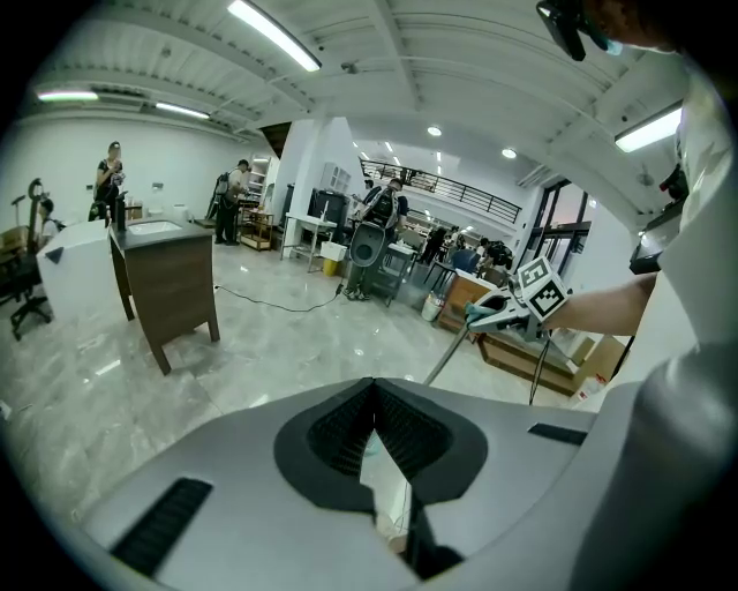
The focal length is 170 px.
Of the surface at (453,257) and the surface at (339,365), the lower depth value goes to the surface at (339,365).
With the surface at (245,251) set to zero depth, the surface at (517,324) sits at -2.37 m.
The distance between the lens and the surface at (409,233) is 3.15 m.
